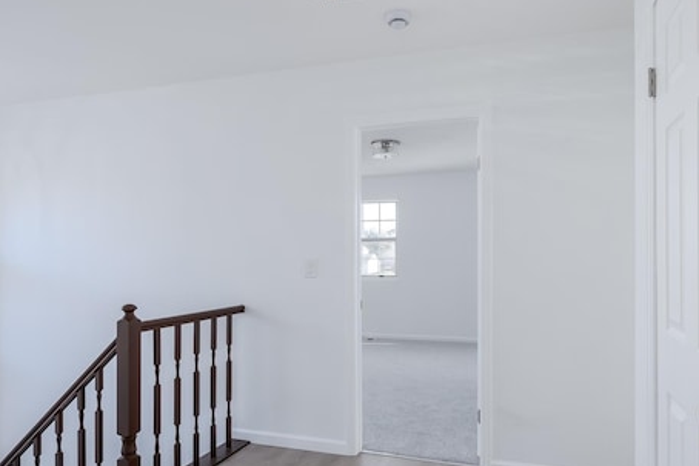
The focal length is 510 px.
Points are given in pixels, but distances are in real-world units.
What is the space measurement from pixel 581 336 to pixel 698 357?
156 cm

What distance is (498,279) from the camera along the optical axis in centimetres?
281

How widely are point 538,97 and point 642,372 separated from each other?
1673 millimetres

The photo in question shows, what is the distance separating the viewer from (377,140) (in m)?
5.30

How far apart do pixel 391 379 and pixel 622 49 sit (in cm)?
363

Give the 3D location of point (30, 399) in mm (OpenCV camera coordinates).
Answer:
(-2555, 1348, 4232)

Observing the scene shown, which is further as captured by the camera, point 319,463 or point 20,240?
point 20,240

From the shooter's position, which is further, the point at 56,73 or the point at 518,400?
the point at 56,73

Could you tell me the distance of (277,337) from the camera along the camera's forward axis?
3336mm

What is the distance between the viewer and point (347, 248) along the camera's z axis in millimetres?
3184

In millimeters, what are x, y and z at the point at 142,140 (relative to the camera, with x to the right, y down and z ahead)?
(-1501, -666, 3892)

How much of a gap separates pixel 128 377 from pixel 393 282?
512cm

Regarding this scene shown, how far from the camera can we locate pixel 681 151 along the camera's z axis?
1319 mm

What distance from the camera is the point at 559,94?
8.97 ft

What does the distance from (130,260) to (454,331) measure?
4545 mm

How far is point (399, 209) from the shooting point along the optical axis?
24.4 feet

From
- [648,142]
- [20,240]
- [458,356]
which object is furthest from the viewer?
[458,356]

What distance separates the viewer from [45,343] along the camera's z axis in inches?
166

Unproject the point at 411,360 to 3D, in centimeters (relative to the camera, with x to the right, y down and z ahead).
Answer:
(75, 153, 593)

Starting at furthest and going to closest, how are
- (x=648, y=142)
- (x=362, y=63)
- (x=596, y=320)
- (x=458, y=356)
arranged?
(x=458, y=356), (x=362, y=63), (x=596, y=320), (x=648, y=142)

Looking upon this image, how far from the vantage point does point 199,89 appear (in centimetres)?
370

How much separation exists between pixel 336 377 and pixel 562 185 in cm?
177

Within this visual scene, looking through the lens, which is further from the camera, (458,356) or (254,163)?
(458,356)
